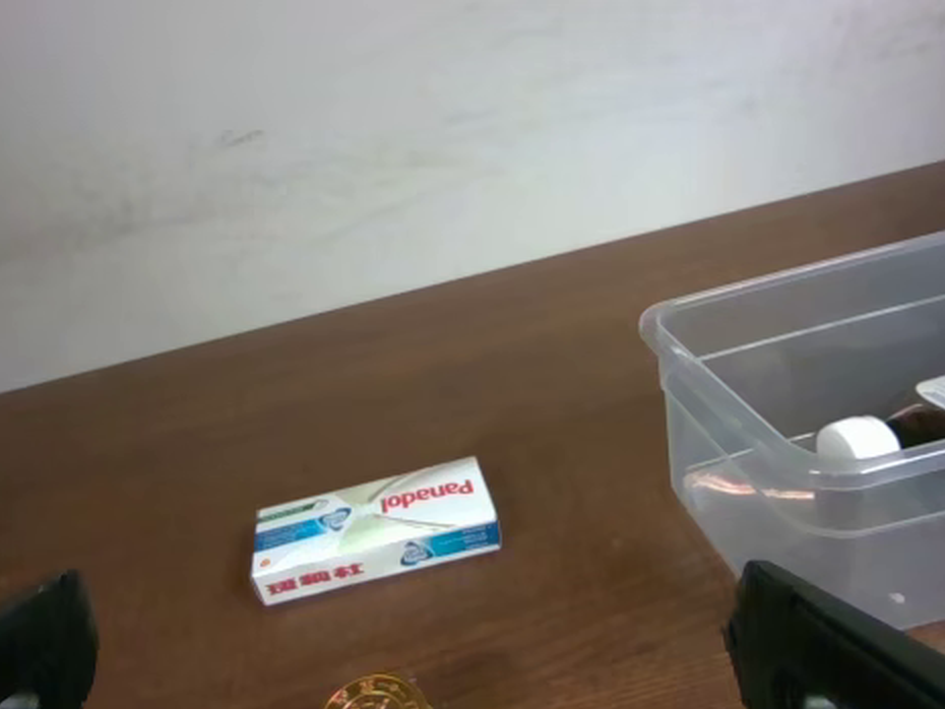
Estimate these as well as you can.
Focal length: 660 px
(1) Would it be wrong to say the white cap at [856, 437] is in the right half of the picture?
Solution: no
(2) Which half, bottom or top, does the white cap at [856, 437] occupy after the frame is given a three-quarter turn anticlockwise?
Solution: bottom
